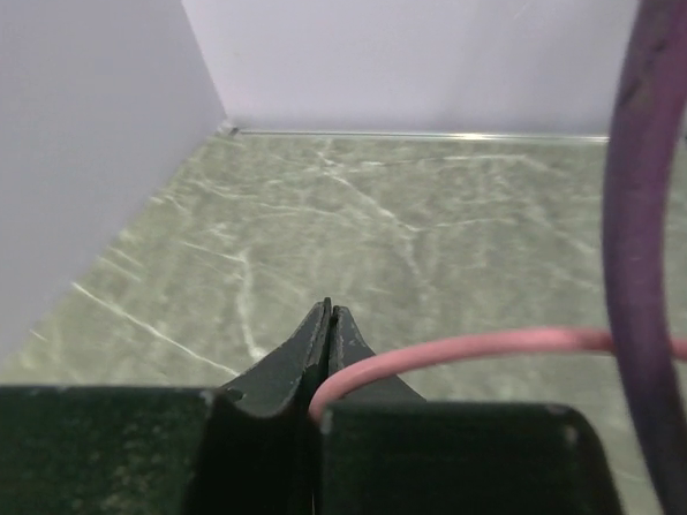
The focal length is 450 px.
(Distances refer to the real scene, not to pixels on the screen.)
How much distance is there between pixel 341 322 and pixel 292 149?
0.58 meters

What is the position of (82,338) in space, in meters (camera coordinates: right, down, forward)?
(-0.276, 0.085, 0.476)

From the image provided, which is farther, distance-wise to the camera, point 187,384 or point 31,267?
point 31,267

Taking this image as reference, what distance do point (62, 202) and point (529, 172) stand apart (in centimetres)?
55.4

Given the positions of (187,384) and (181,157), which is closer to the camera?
(187,384)

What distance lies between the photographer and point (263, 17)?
64.9 cm

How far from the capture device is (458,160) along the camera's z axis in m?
0.58

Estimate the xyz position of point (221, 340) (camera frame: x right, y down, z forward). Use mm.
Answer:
(-119, 81, 443)

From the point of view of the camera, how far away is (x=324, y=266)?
49.0 cm

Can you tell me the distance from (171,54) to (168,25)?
0.126 ft

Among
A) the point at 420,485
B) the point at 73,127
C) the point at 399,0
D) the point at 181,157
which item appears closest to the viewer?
the point at 420,485

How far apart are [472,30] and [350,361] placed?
601 millimetres

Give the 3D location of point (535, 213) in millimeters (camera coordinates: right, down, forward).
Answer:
(212, -48, 493)

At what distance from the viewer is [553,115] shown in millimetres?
625

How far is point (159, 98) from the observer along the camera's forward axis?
2.132 feet

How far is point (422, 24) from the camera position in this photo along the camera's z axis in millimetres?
593

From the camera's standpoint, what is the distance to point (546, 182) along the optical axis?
525 millimetres

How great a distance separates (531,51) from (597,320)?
1.224ft

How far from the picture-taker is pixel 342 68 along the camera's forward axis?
2.197ft

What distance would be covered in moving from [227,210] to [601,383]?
18.05 inches

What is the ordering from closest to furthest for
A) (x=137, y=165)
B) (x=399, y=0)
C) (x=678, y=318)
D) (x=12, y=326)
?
(x=678, y=318), (x=12, y=326), (x=399, y=0), (x=137, y=165)

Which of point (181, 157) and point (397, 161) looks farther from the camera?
point (181, 157)

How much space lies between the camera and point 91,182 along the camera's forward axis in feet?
1.83
